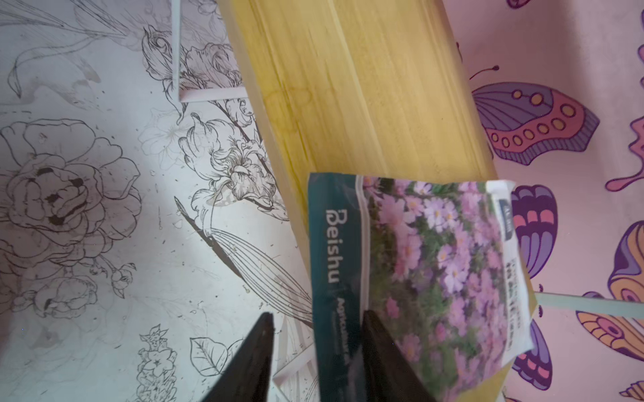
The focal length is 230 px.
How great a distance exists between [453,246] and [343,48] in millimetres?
112

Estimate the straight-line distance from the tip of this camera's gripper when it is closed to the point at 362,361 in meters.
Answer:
0.026

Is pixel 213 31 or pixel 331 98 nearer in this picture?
pixel 331 98

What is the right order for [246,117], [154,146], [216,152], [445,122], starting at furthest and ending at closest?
[246,117] → [216,152] → [154,146] → [445,122]

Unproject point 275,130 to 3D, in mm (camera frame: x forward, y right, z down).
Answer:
(88, -16, -25)

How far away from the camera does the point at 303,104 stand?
9.7cm

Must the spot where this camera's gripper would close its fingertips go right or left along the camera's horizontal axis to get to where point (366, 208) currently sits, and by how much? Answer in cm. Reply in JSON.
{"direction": "right", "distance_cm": 1.9}

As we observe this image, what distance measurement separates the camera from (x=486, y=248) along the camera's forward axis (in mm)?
138

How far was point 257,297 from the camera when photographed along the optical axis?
9.18 inches

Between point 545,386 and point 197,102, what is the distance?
0.717 m

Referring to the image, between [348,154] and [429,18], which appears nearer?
[348,154]

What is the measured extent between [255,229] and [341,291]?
0.183m

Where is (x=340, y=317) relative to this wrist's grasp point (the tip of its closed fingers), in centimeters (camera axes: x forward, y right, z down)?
(-2.1, 0.7, -1.4)

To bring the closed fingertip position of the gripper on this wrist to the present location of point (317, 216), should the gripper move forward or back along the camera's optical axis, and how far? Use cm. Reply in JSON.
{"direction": "back", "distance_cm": 1.7}

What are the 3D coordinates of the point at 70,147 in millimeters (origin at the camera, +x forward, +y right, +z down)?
(176, -192, -37)

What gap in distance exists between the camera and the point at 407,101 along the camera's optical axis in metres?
0.139

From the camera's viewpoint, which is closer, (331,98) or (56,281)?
(331,98)

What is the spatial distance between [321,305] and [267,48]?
0.307ft

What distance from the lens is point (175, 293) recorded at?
0.197 m

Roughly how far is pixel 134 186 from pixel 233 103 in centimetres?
12.4

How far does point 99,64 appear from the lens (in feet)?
0.635

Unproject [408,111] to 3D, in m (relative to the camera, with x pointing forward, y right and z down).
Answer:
(0.138, 0.056, -0.049)

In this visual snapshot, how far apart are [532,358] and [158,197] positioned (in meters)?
0.649

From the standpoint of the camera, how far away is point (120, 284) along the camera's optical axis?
0.180 m

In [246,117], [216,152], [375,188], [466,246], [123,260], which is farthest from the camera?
[246,117]

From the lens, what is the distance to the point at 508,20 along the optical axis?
29.3cm

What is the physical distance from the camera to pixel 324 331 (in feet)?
0.236
